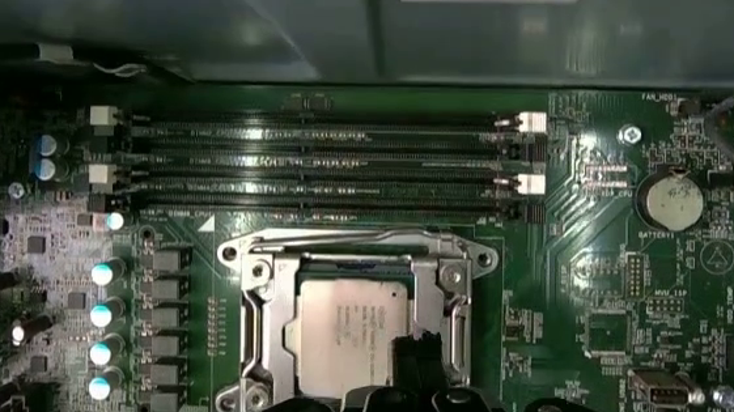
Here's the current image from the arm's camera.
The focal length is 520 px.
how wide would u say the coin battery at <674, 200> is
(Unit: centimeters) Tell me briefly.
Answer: From the image, the width of the coin battery at <674, 200> is estimated at 2.2 cm.
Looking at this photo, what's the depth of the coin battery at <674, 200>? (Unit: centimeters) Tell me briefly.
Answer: The coin battery at <674, 200> lies at roughly 18.2 cm from the camera.
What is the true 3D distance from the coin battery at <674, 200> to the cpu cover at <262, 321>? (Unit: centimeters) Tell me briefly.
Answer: distance from the coin battery at <674, 200> to the cpu cover at <262, 321> is roughly 15.3 cm
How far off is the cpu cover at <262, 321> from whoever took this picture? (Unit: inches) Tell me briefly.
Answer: The distance between the lens and the cpu cover at <262, 321> is 7.4 in.
